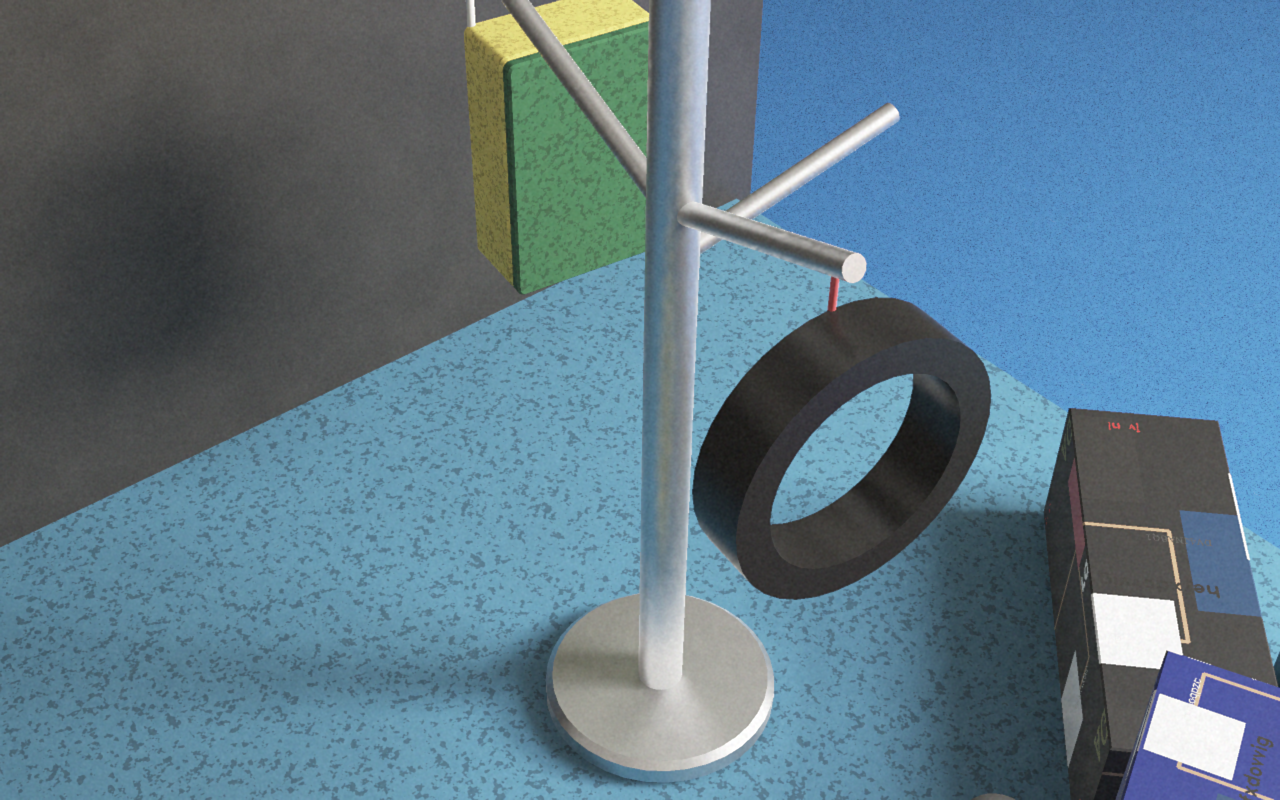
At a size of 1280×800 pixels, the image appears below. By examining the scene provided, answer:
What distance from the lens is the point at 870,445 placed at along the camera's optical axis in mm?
857

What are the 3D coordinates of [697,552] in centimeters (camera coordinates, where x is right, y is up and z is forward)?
(2.8, -7.5, 79.7)

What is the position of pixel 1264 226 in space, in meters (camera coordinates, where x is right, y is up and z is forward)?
(0.818, 0.227, 2.128)

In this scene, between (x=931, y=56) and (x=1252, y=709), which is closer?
(x=1252, y=709)

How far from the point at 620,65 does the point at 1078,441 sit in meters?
0.280

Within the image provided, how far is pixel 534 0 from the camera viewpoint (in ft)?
2.745

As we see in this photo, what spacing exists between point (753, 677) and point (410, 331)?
0.301 m

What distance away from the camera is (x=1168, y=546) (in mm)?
705

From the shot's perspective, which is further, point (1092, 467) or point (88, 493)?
point (88, 493)

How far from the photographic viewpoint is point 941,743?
27.99 inches

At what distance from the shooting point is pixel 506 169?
664 mm

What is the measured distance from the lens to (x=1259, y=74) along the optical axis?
2432mm

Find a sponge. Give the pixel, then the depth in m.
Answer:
[549,146], 0.660 m

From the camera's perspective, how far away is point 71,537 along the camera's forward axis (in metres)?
0.800

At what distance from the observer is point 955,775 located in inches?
27.49

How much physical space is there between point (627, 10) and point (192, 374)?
12.03 inches

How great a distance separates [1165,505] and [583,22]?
13.07 inches

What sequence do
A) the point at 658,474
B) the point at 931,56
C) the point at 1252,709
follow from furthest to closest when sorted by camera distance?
the point at 931,56 > the point at 658,474 > the point at 1252,709
